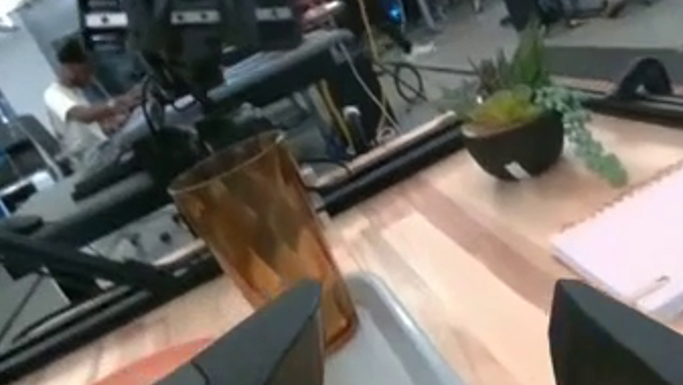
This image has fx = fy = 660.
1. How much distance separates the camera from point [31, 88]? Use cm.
around 456.2 cm
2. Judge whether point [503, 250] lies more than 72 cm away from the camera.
no
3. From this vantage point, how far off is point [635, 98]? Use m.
around 0.643 m
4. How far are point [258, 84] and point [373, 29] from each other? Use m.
around 4.121 m
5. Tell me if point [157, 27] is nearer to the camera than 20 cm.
no
